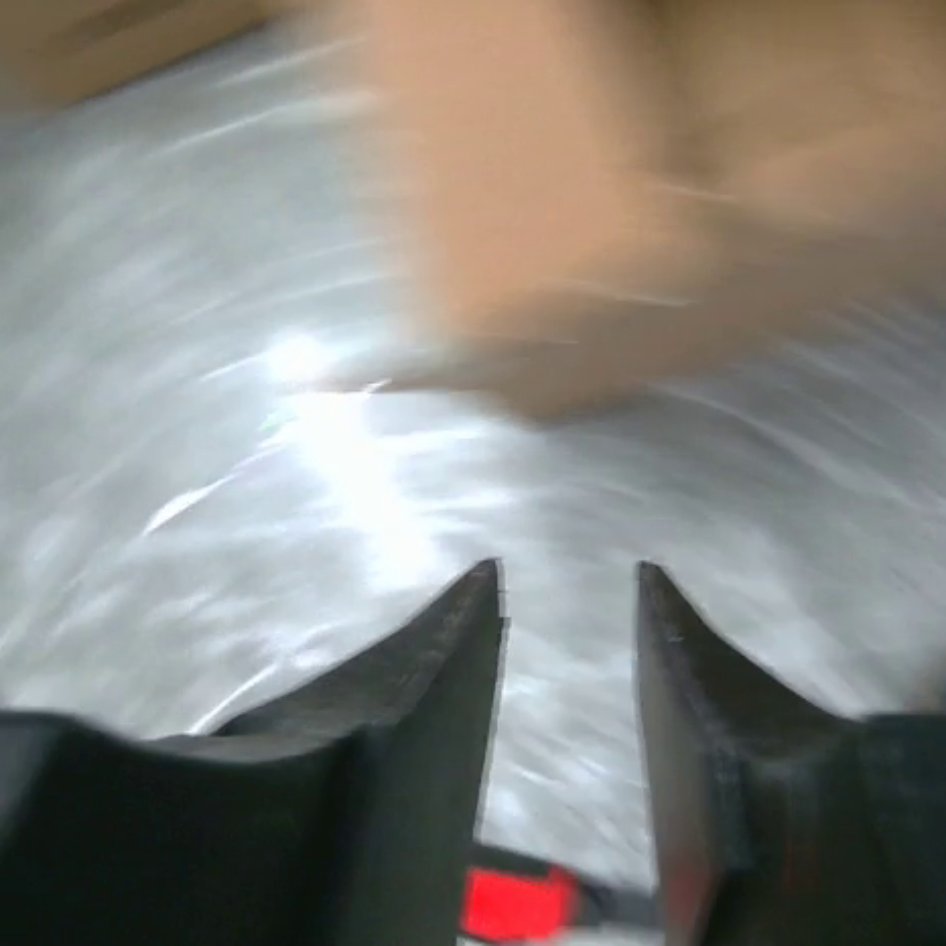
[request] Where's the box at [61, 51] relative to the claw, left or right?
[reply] Left, that's it.
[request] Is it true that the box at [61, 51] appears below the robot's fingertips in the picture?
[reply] No.
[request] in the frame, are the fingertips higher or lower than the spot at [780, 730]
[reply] The fingertips are higher in the frame.
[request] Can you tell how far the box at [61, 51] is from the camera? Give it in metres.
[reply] It's 0.319 metres away.
